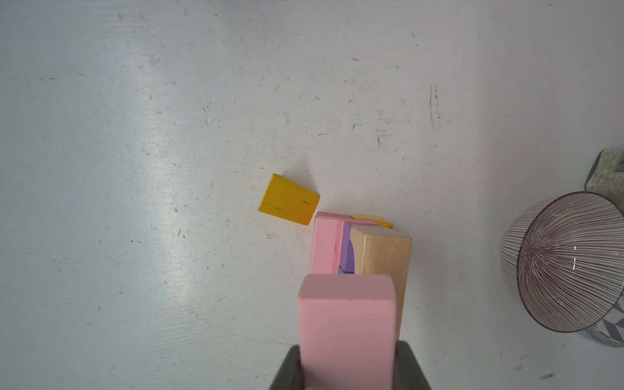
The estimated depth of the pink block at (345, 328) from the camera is 74 millimetres.
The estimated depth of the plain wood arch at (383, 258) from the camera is 134 millimetres.
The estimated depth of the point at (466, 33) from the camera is 248 millimetres.
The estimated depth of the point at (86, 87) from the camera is 240 millimetres.
